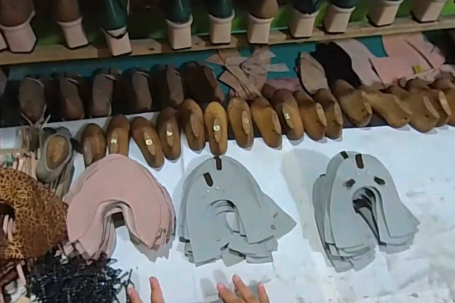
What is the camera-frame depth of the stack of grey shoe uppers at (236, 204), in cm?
65.6
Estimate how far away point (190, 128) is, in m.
0.73
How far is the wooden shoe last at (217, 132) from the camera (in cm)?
74.7
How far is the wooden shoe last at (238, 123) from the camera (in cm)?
75.2
